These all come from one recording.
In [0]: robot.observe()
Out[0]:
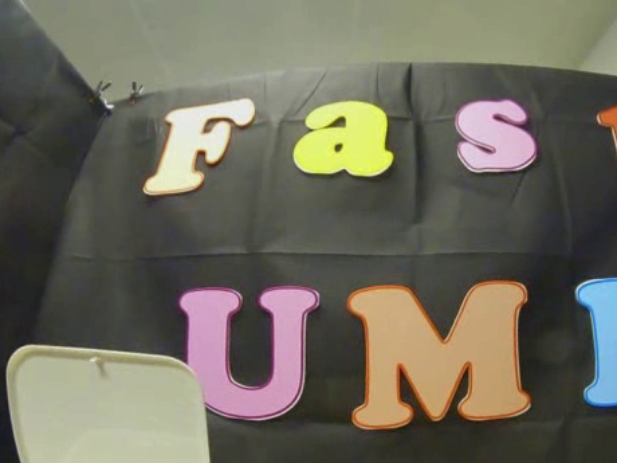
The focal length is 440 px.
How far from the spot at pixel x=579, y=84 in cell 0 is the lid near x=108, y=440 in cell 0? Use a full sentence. The lid near x=108, y=440 in cell 0 and the spot at pixel x=579, y=84 in cell 0 are 1202 mm apart.
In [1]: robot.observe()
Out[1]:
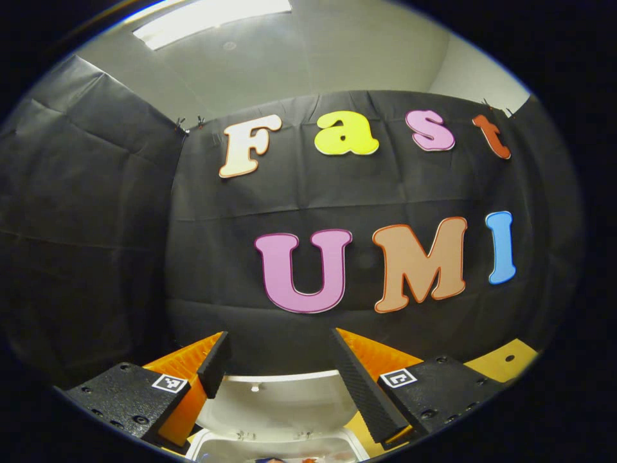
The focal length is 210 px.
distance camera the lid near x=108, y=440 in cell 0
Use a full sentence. The lid near x=108, y=440 in cell 0 appears at a camera distance of 304 mm.
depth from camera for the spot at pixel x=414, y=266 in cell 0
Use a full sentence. Judging by eye, the spot at pixel x=414, y=266 in cell 0 is 799 mm from the camera.
